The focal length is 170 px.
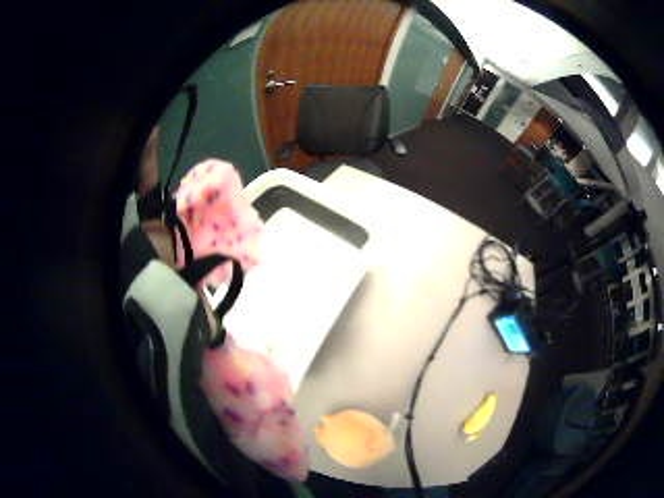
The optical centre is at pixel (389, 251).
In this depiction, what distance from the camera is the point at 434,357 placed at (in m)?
0.279

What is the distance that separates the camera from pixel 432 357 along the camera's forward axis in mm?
260
